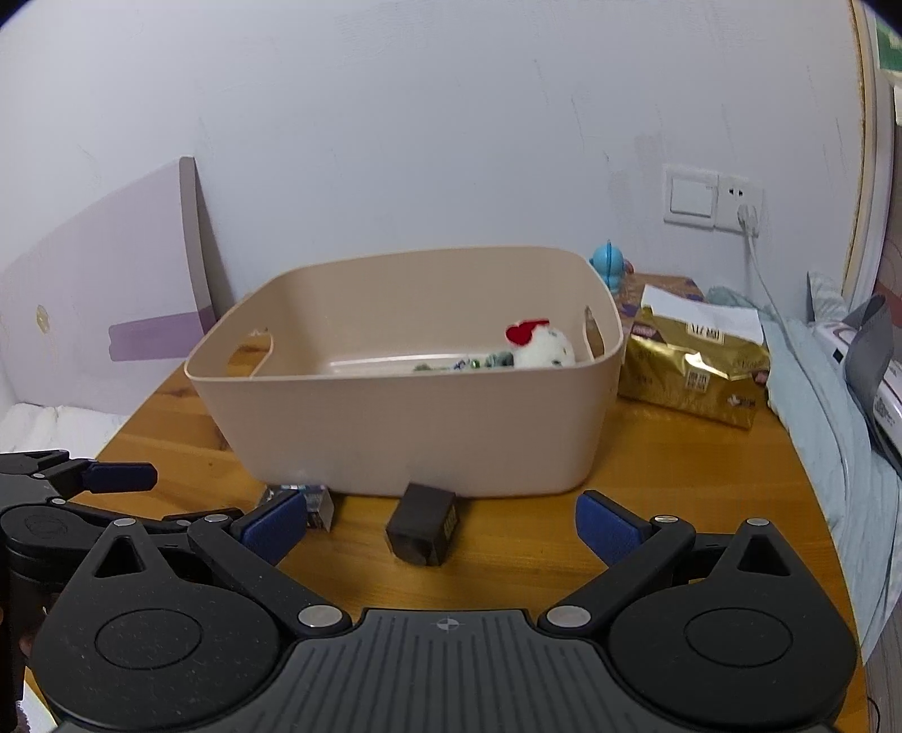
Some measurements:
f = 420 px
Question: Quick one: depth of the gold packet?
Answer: 30.0 cm

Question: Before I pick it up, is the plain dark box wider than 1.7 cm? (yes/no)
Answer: yes

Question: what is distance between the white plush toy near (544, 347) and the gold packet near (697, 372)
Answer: 13.2 cm

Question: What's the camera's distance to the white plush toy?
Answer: 31.1 cm

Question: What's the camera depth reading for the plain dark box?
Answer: 24.4 cm

